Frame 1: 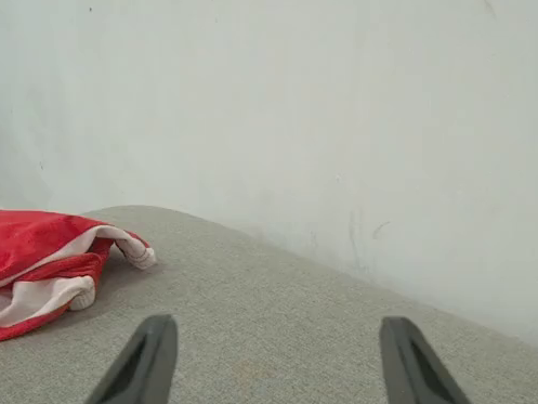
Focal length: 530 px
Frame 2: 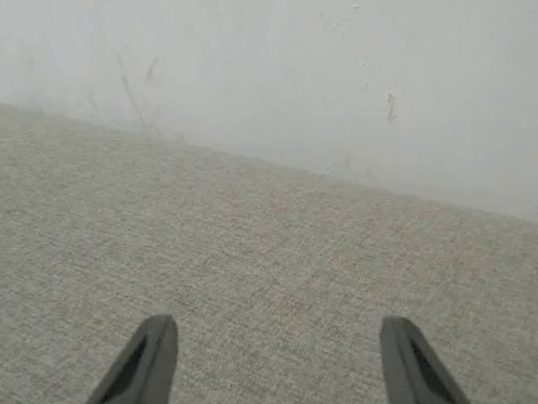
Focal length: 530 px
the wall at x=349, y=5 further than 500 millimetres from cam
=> no
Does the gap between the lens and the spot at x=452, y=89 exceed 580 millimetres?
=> no
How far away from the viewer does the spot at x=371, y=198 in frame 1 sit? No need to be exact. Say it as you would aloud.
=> five hundred ninety-one millimetres
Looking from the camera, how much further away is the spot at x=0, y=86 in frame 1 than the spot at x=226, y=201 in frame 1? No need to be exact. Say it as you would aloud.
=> four hundred fifty-three millimetres
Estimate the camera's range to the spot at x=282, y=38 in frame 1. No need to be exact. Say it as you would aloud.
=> six hundred seventeen millimetres
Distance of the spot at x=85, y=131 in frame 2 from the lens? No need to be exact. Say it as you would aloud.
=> three hundred sixty millimetres
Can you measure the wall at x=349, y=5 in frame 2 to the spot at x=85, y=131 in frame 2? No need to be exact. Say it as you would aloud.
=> one hundred ninety-one millimetres
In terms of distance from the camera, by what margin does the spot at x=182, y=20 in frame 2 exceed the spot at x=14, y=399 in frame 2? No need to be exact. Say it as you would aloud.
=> three hundred five millimetres
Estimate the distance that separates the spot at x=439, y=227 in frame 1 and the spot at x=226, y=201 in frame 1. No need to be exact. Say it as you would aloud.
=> three hundred thirty millimetres
